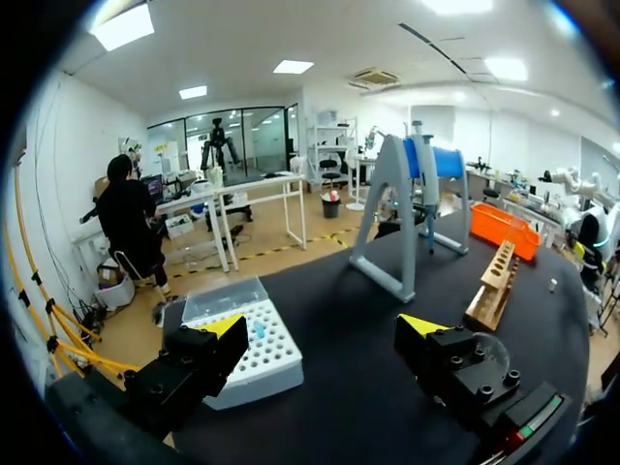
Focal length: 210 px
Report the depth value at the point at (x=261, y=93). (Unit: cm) About 410.5 cm.
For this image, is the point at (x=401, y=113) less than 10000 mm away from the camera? Yes.
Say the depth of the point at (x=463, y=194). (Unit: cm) About 42.1 cm.
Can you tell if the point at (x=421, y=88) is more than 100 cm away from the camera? Yes.
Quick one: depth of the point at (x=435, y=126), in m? About 4.544 m.
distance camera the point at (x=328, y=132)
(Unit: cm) About 440.5 cm.
